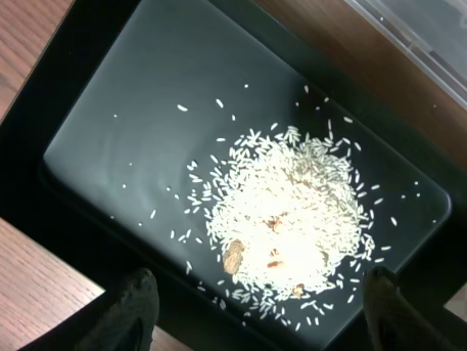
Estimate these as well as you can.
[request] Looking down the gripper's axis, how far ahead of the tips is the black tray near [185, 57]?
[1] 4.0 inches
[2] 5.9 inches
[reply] 2
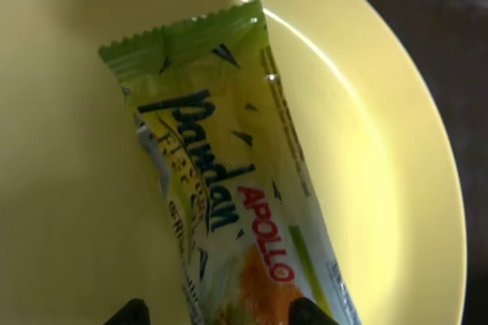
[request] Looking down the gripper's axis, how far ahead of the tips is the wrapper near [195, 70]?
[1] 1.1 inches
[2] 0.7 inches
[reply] 1
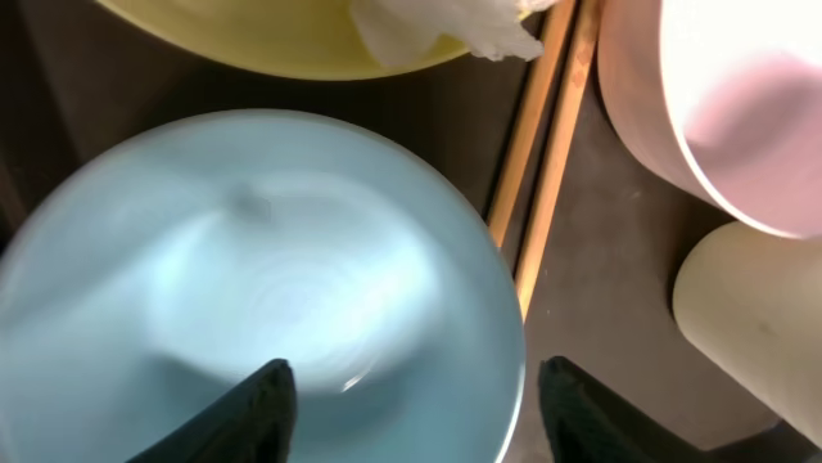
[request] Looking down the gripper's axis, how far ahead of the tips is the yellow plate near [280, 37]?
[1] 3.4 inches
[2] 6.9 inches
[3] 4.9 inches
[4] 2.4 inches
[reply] 4
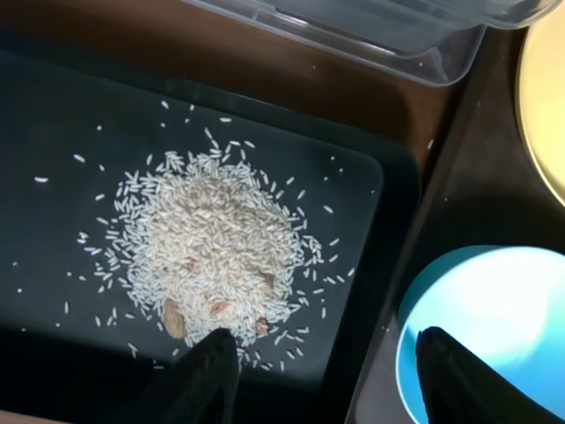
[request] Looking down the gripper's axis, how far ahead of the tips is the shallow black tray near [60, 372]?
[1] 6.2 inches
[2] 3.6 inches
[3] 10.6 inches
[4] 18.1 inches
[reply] 2
